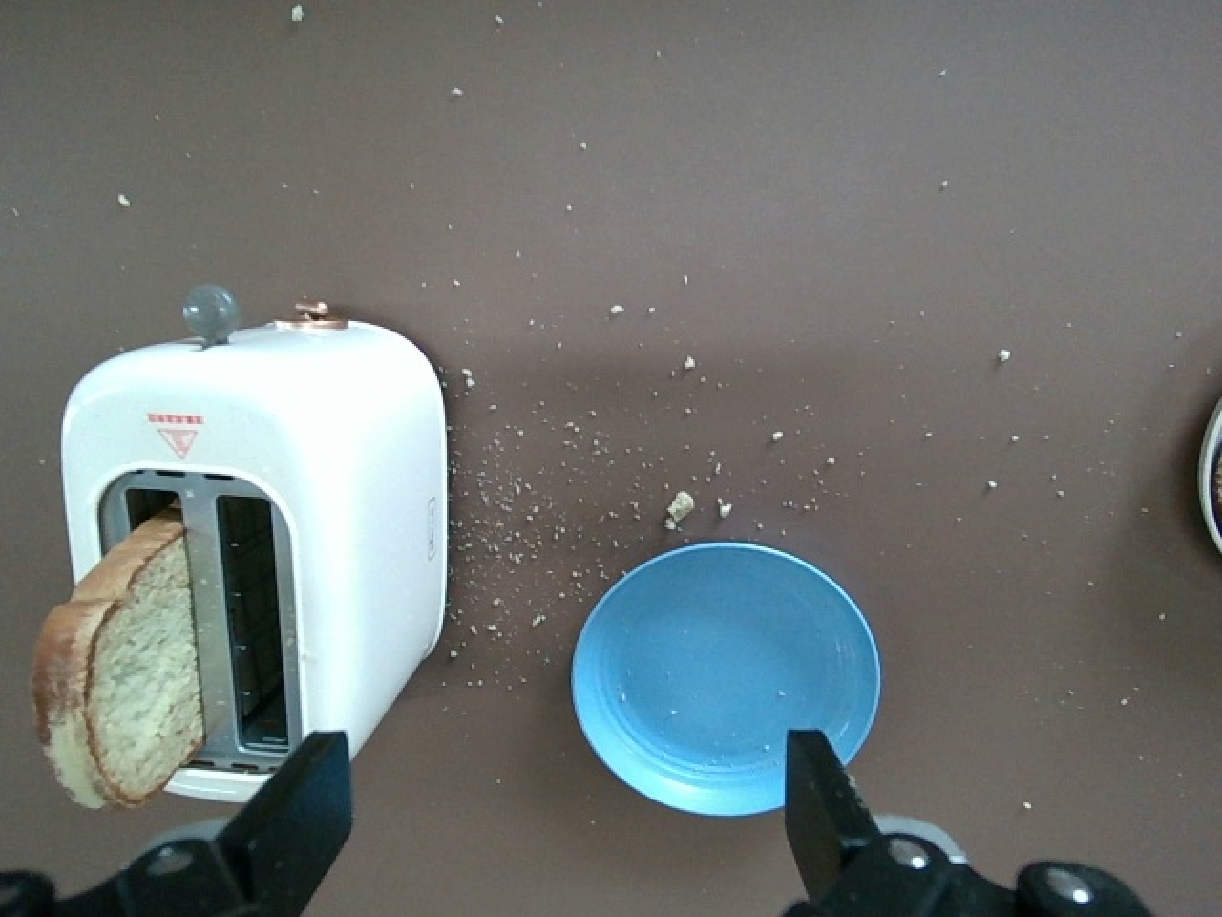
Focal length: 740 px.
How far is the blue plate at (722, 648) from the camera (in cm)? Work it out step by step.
Real size ≈ 19.5 cm
Opposite edges: (603, 759), (844, 594)
Size in pixels = √((844 - 603)² + (759 - 594)²) = 292 px
Distance from the camera = focal length · real size / size in pixels = 740 · 19.5 / 292 = 49.4 cm
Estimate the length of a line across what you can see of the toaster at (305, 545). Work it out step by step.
Real size ≈ 19.2 cm
Opposite edges: (69, 545), (445, 545)
Size in pixels = 445 - 69 = 376 px
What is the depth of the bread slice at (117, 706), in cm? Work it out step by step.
Real size ≈ 10.1 cm
Opposite edges: (103, 558), (127, 805)
Size in pixels = √((127 - 103)² + (805 - 558)²) = 248 px
Distance from the camera = focal length · real size / size in pixels = 740 · 10.1 / 248 = 30.1 cm
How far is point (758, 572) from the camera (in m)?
0.467
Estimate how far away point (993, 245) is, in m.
0.421
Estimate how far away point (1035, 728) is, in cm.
49.7
